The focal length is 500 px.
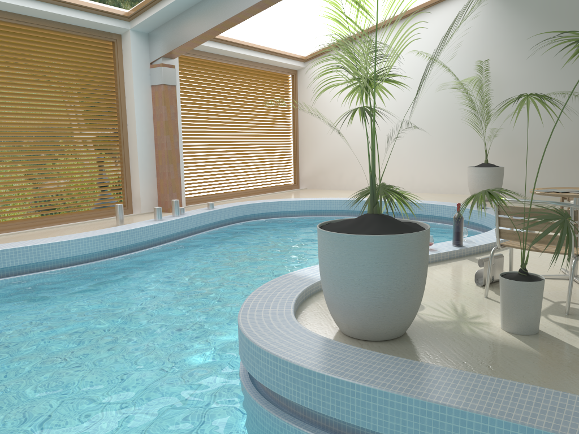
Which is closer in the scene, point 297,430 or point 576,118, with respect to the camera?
point 297,430

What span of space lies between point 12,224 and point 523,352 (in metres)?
6.78

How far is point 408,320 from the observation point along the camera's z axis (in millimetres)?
2854

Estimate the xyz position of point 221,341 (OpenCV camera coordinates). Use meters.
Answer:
(-0.49, 0.89, 3.60)

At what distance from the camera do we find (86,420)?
2.59 metres

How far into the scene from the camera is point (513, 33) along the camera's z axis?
9857mm

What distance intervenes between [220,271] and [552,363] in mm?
3724

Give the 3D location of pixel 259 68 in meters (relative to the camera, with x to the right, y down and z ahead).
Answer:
(-0.69, -3.39, 11.46)

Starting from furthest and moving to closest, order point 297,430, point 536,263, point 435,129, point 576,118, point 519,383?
1. point 435,129
2. point 576,118
3. point 536,263
4. point 297,430
5. point 519,383

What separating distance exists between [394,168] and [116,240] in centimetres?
710

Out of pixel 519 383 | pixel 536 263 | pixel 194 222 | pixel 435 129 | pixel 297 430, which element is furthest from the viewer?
pixel 435 129

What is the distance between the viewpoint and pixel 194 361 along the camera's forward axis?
3.26 metres

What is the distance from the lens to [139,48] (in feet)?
27.5

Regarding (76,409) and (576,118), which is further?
(576,118)

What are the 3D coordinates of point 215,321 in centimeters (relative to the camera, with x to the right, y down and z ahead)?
(-59, 84, 400)

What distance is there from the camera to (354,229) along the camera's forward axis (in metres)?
2.89

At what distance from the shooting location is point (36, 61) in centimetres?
742

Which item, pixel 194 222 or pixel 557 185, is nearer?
pixel 194 222

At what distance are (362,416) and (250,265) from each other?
3.75m

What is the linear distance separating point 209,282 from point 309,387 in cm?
295

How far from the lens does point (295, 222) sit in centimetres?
903

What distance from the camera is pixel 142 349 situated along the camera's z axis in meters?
3.48

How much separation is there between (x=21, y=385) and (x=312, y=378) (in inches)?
72.3
